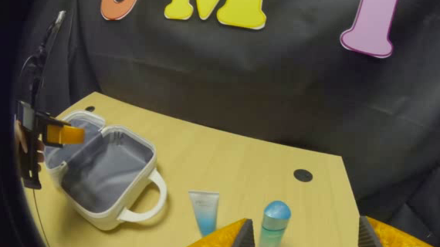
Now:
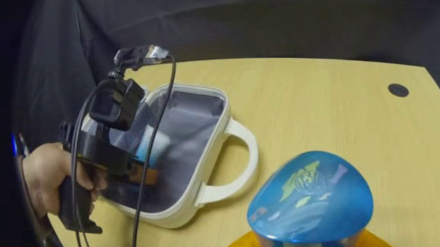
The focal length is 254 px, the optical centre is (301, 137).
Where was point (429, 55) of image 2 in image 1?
[347, 145]
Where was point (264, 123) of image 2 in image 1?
[180, 180]
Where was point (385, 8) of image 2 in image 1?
[310, 98]
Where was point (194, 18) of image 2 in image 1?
[150, 76]
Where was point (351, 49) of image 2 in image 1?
[274, 131]
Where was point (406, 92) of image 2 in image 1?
[310, 178]
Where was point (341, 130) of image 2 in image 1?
[234, 202]
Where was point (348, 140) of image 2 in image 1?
[236, 211]
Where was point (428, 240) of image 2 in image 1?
out of view
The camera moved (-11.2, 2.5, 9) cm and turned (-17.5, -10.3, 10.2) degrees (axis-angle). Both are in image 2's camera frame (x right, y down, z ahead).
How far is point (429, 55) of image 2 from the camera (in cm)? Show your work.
Match in image 1: (347, 145)
Lens distortion: too large to triangulate
Depth ≈ 67.3 cm
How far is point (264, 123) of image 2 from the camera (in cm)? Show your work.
Match in image 1: (180, 180)
Lens distortion: too large to triangulate
Depth ≈ 50.6 cm
